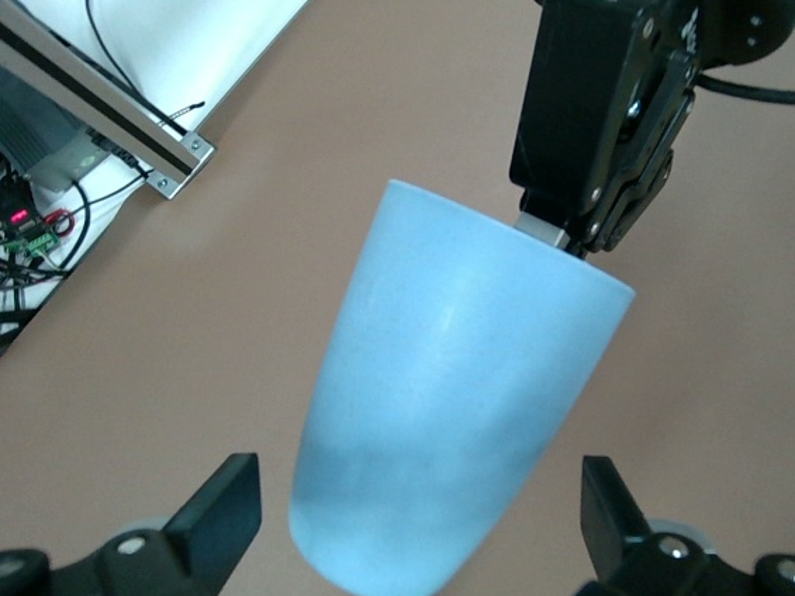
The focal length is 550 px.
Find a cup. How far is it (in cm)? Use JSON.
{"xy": [473, 332], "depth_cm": 17.5}
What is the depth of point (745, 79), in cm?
63.1
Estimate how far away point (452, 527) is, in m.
0.199
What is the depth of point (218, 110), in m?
0.654
